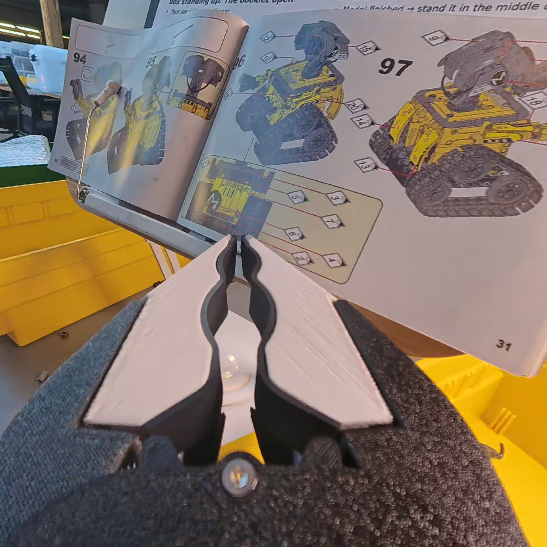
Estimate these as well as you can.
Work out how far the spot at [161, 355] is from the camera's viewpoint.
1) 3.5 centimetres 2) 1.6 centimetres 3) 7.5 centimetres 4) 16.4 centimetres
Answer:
3
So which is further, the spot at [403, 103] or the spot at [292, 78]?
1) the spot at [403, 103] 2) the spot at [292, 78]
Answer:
2
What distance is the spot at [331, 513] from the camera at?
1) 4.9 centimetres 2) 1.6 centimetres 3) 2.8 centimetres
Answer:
1
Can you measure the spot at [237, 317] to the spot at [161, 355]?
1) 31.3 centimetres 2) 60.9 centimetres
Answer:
1
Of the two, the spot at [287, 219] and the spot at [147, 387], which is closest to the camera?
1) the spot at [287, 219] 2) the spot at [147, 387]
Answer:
2
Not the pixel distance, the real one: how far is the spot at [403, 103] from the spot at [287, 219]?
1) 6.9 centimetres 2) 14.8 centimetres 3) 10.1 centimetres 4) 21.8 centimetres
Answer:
1
